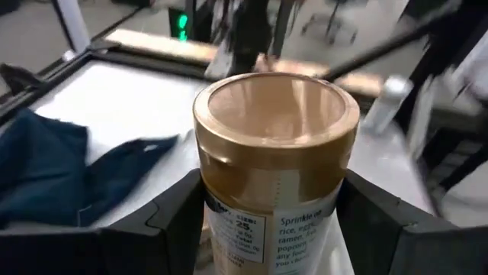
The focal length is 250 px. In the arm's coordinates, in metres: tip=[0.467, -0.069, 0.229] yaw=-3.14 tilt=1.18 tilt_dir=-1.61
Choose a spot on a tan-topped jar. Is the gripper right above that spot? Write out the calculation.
Tan-topped jar: pixel (275, 165)
Going straight down, the gripper lands at: (268, 182)
Gap right in the picture ≈ -0.006 m (measured parallel to the ground, though from here the point appears right of the landing spot)
Gap up in the picture ≈ -0.024 m (measured parallel to the ground, though from here the point appears above the landing spot)
Picture right, in the arm's axes = (cos(yaw), sin(yaw)) = (cos(-3.14), sin(-3.14)) = (-1.000, -0.002)
Picture up, in the arm's axes = (-sin(yaw), cos(yaw)) = (0.002, -1.000)
Move = gap right * picture right + gap up * picture up = -0.006 * (-1.000, -0.002) + (-0.024) * (0.002, -1.000) = (0.006, 0.024) m
New position = tip + move = (0.467, -0.069) + (0.006, 0.024) = (0.473, -0.045) m
Distance to move = sqrt(0.006^2 + 0.024^2) = 0.025 m
Lined up (within 0.02 m)? 0.025 >= 0.02, so no
